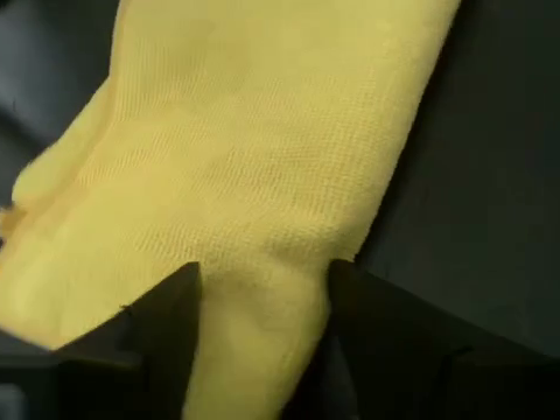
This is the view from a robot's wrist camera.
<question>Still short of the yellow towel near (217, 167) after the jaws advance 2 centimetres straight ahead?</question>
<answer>Yes.</answer>
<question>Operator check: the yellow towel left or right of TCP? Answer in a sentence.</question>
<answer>For alignment with the yellow towel, the direction of travel is left.</answer>
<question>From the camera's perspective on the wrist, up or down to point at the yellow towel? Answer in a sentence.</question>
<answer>Aiming the end effector at the yellow towel requires, in the camera image, a move up.</answer>
